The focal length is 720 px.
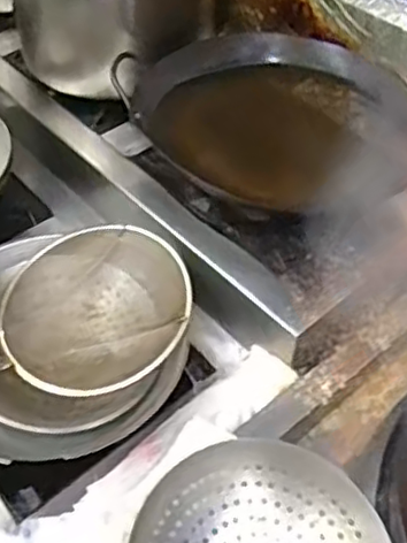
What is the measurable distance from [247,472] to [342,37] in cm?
62.3

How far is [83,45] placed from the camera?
1132 millimetres

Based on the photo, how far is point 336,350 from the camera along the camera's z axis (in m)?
0.91

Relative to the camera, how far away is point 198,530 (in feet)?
2.54

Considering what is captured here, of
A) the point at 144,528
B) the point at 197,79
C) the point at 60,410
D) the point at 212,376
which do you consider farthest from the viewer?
the point at 197,79

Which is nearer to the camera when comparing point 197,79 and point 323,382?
point 323,382

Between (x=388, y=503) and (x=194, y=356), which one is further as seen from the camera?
(x=194, y=356)

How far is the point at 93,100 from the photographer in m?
1.09

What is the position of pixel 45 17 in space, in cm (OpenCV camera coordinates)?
(-24.8, -39.8, 108.8)

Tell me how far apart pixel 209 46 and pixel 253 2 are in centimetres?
19.5

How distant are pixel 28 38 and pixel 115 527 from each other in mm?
805

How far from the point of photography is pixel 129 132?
3.521ft

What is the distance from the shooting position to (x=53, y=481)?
0.83 metres

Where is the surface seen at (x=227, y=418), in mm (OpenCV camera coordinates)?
(26, 165, 859)

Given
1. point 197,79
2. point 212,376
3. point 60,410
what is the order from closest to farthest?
point 60,410, point 212,376, point 197,79

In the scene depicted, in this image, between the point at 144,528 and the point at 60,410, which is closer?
the point at 144,528

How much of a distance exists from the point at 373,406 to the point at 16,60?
803mm

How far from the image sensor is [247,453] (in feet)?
2.58

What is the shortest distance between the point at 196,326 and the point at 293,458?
0.25 metres

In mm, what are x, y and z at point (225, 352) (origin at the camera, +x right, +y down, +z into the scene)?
(28, 101, 950)

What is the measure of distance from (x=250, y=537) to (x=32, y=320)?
0.35 meters

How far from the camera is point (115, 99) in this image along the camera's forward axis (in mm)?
1070

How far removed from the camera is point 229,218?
3.173ft
